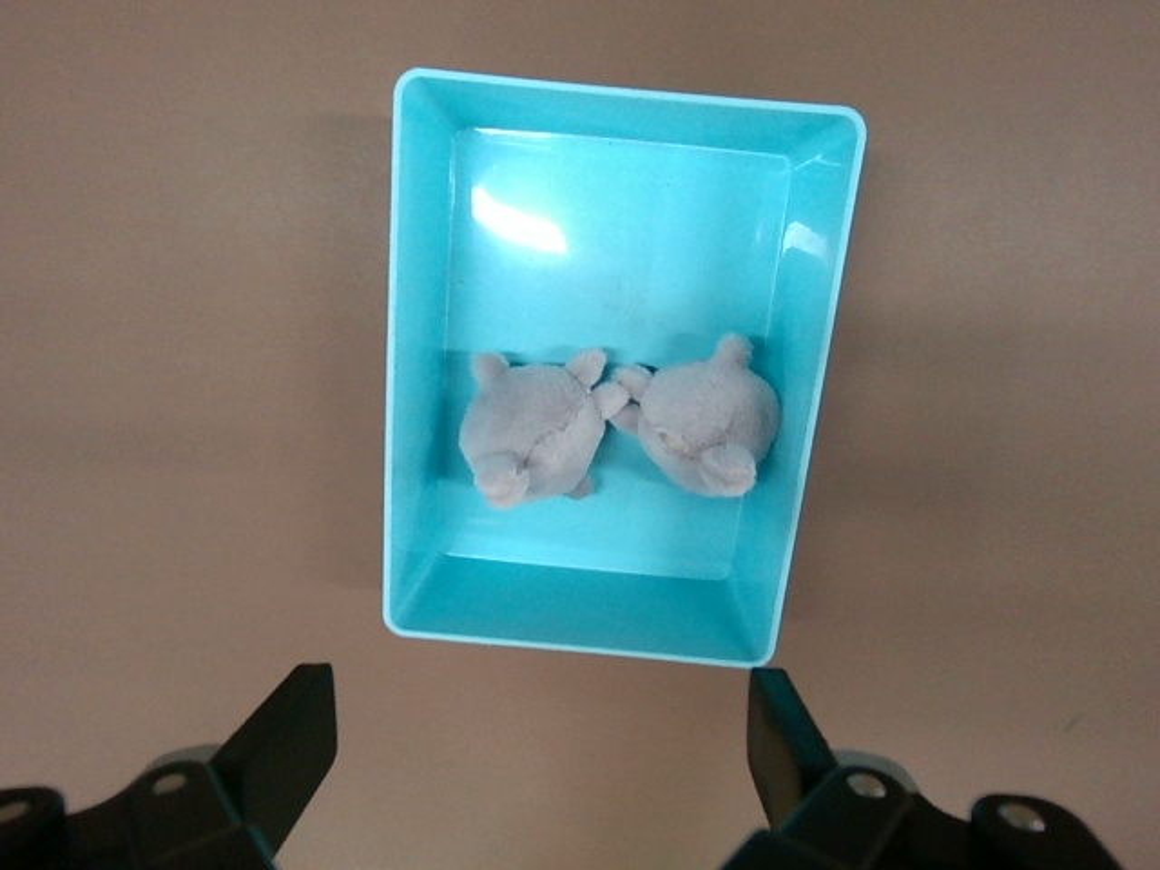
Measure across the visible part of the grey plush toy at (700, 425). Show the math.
Actual span ~ 8.7 cm
Opposite edges: (642, 444), (776, 402)
Span in pixels = sqrt((776 - 642)**2 + (444 - 402)**2) = 140 px
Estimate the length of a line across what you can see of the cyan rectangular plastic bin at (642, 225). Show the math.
Actual span ~ 24.3 cm
Opposite edges: (389, 350), (820, 389)
Span in pixels = sqrt((820 - 389)**2 + (389 - 350)**2) = 433 px
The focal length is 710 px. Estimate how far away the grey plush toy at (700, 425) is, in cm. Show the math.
Distance = focal length * actual span / span in pixels = 710 * 8.7 / 140 = 44.1 cm
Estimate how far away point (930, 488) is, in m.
0.51
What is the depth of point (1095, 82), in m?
0.43
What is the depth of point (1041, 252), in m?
0.46
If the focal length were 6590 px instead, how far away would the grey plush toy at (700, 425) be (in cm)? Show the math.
Distance = focal length * actual span / span in pixels = 6590 * 8.7 / 140 = 409.5 cm
